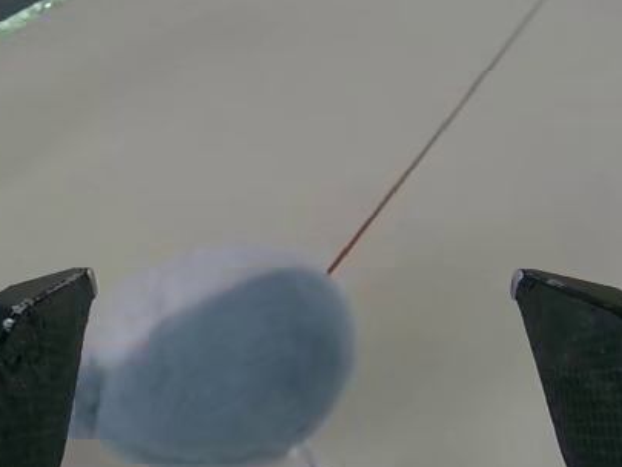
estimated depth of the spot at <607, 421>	7.9 centimeters.
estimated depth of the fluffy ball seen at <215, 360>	20.0 centimeters.
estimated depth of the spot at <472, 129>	31.7 centimeters.
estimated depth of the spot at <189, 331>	20.9 centimeters.
